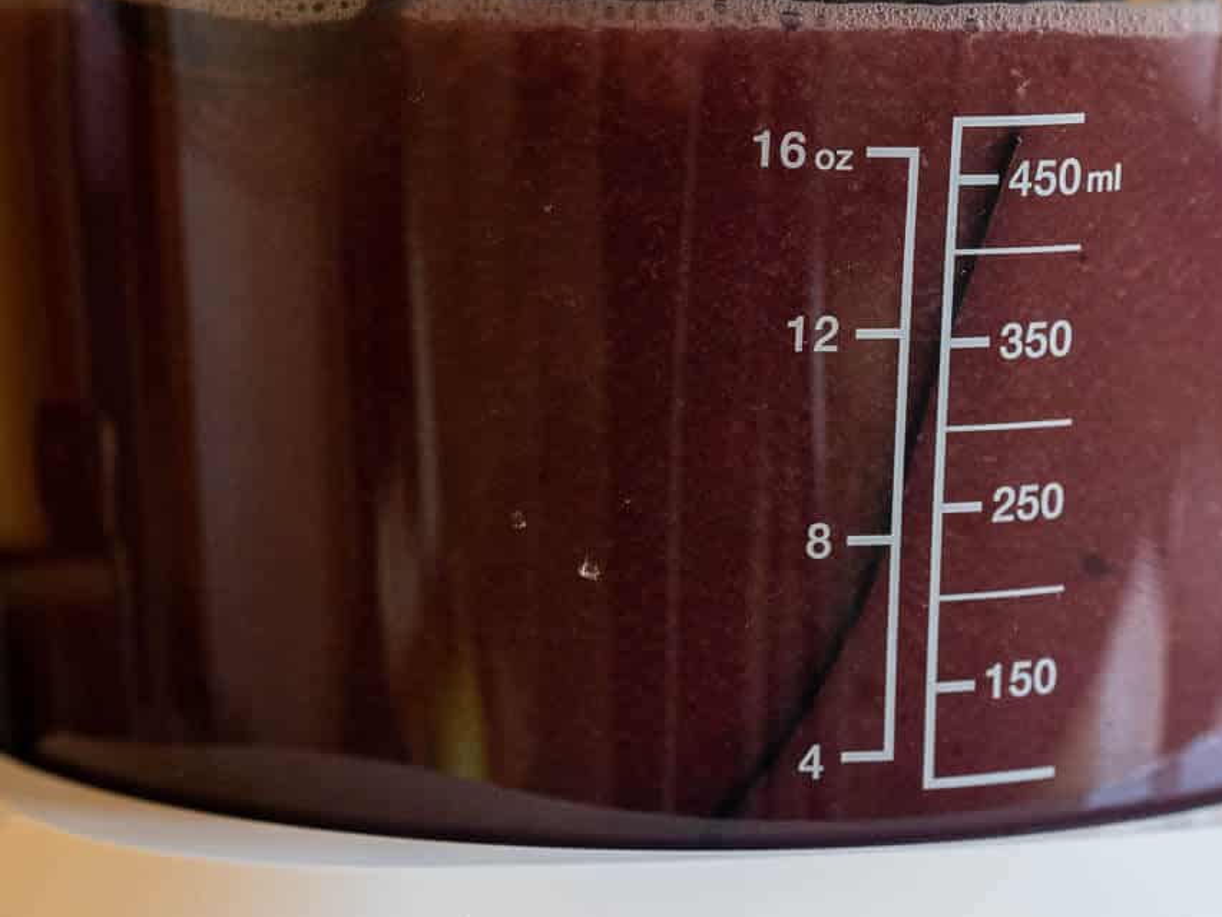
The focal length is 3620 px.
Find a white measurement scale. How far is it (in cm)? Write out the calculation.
Position in the image: (951, 421)
Opposite edges: (943, 788), (966, 119)
Size in the image = sqrt((966 - 943)^2 + (788 - 119)^2) = 669 px
Physical size: about 5.7 cm
Depth = focal length * physical size / size in the image = 3620 * 5.7 / 669 = 30.8 cm
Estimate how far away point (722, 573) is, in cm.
30.8
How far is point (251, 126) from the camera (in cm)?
30.8
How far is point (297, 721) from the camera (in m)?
0.318
